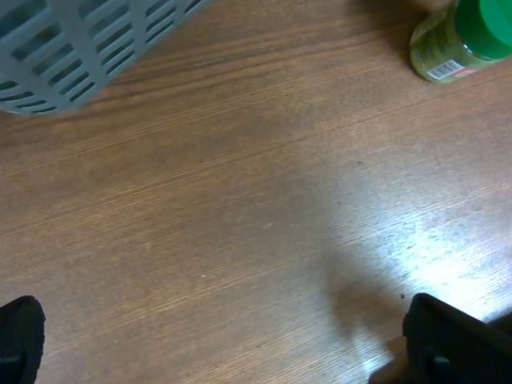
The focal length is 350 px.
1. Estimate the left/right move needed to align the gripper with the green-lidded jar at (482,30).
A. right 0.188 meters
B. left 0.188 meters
A
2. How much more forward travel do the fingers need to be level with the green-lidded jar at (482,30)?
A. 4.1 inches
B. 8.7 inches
B
